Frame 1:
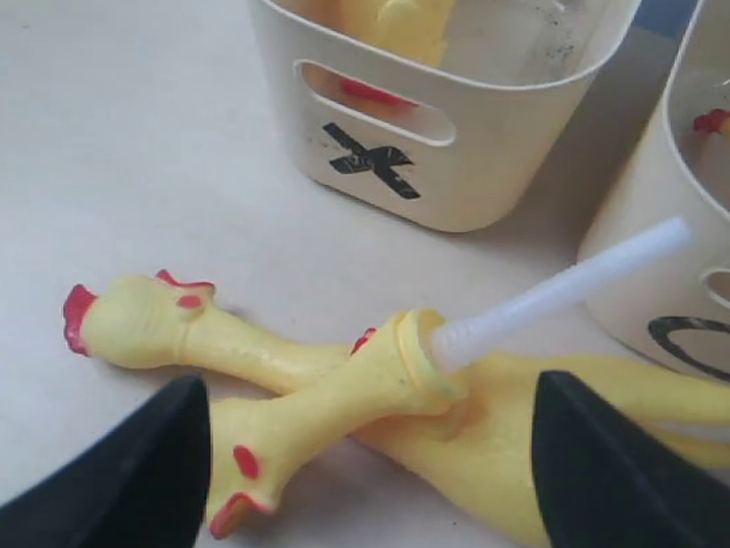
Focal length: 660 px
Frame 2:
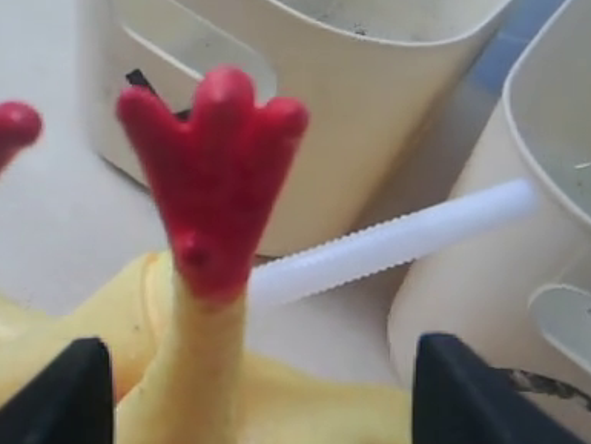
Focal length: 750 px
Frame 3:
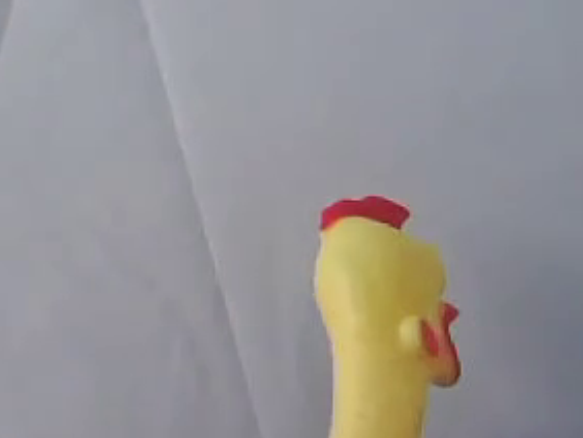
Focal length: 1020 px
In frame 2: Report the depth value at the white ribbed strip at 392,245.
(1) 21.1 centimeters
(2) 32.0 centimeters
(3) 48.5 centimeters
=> (1) 21.1 centimeters
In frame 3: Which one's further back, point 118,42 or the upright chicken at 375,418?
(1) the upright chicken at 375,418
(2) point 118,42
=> (2) point 118,42
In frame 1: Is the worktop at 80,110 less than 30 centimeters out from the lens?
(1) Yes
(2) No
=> (2) No
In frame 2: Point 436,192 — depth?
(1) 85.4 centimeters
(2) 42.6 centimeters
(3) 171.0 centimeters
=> (2) 42.6 centimeters
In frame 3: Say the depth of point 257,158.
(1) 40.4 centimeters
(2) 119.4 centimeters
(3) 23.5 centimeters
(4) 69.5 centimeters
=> (1) 40.4 centimeters
